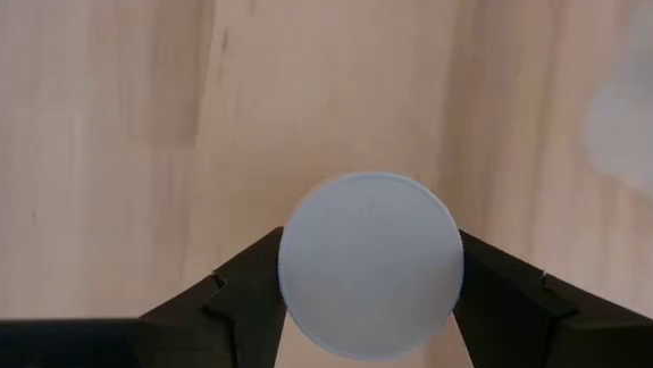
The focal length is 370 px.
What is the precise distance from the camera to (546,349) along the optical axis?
0.061 m

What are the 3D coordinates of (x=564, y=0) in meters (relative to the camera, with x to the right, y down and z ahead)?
(0.116, -0.089, 0.174)

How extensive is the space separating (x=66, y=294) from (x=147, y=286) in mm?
33

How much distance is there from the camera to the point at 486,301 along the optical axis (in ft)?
0.259

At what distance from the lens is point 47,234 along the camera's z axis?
158 mm

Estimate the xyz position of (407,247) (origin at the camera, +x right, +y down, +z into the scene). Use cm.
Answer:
(1.9, 1.5, 8.8)

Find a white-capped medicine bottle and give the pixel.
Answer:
(370, 264)

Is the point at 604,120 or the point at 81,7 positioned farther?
the point at 604,120

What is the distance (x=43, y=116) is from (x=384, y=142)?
0.145 m

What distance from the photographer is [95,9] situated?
15.4 centimetres

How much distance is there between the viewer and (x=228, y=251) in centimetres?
16.5

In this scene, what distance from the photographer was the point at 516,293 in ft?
0.224

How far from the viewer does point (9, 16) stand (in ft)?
0.496

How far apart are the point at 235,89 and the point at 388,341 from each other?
4.75 inches

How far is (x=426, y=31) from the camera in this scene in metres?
0.168

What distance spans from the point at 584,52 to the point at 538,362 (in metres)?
0.174
